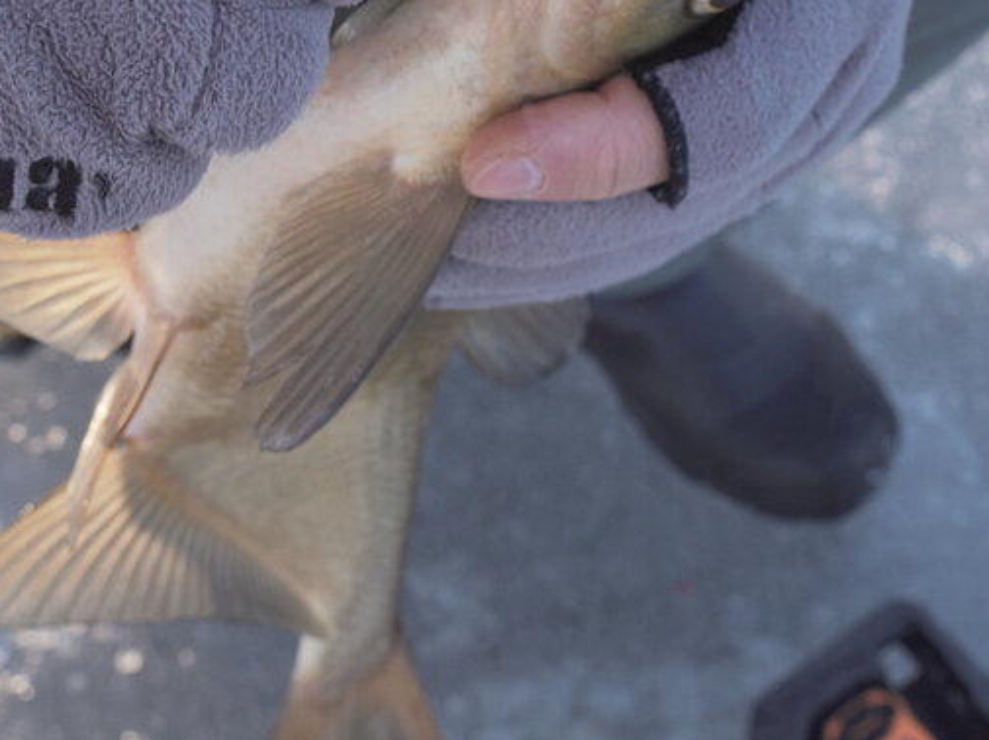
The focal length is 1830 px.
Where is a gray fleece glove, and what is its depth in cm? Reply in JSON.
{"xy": [725, 85], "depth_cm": 40.4}
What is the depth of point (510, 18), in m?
0.40
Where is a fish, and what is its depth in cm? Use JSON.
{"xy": [341, 286], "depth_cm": 41.8}
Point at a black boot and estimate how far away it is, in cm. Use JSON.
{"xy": [747, 390], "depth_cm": 65.6}
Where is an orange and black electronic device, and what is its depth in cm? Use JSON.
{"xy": [897, 723], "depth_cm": 61.0}
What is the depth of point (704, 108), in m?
0.40
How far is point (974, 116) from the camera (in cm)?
80.8
